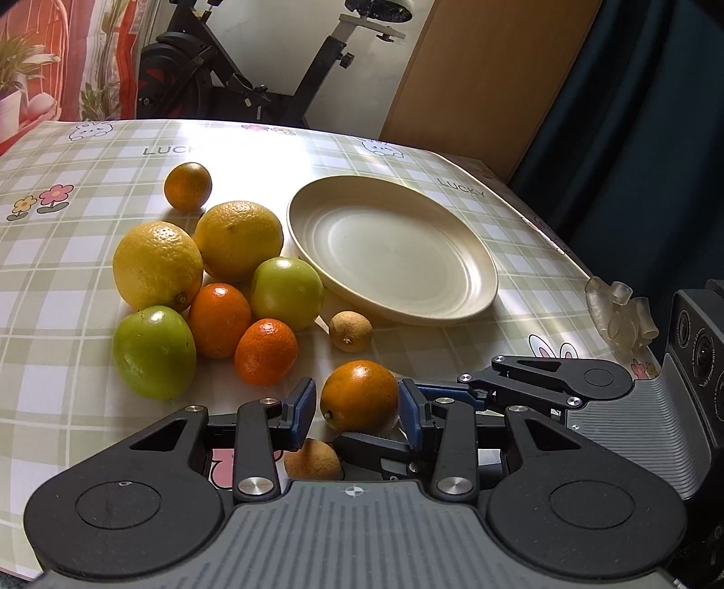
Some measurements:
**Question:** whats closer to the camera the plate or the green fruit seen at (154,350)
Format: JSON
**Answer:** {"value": "green fruit"}

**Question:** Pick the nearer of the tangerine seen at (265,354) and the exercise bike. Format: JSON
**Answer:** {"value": "tangerine"}

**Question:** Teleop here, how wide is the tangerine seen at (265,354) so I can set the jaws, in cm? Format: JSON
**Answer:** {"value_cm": 3.0}

